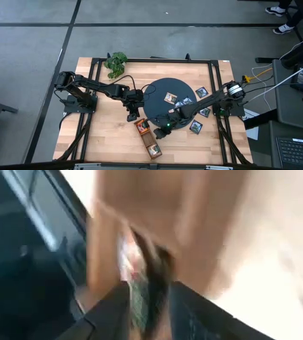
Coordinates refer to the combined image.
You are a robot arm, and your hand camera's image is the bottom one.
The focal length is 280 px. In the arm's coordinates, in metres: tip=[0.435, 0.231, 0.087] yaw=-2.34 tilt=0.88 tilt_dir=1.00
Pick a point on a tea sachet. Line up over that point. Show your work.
Tea sachet: pixel (140, 288)
Spot straight below the gripper: (265, 232)
Gap right in the image ≈ -0.042 m
Gap up in the image ≈ -0.038 m
Image right, in the arm's axes = (cos(yaw), sin(yaw)) = (cos(-2.34), sin(-2.34)) = (-0.696, -0.718)
Image up, in the arm's axes = (-sin(yaw), cos(yaw)) = (0.718, -0.696)
Move = gap right × image right + gap up × image up = -0.042 × (-0.696, -0.718) + (-0.038) × (0.718, -0.696) = (0.002, 0.057) m
Target = tip + move = (0.435, 0.231) + (0.002, 0.057) = (0.437, 0.288) m
Distance to move = √(0.002² + 0.057²) = 0.057 m
Already lined up (within 0.02 m)? 0.057 ≥ 0.02, so no
